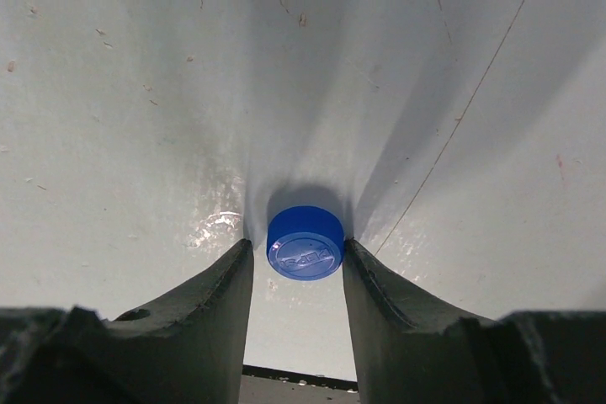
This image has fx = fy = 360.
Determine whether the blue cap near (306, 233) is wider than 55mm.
No.

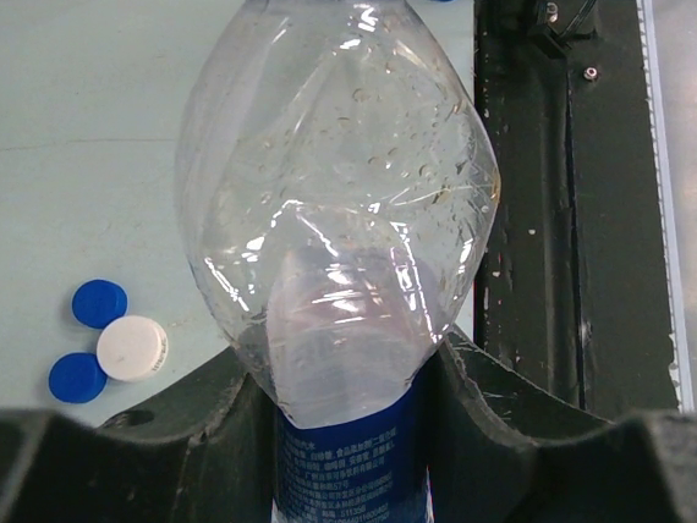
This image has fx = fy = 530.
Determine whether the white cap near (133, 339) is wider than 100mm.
No.

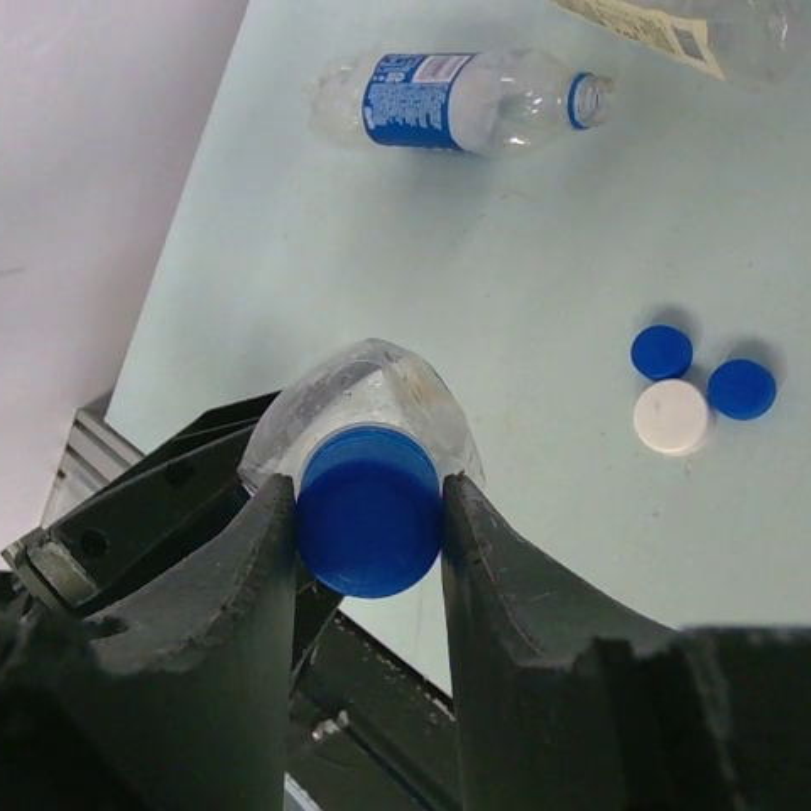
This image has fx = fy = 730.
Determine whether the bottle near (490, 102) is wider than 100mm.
No.

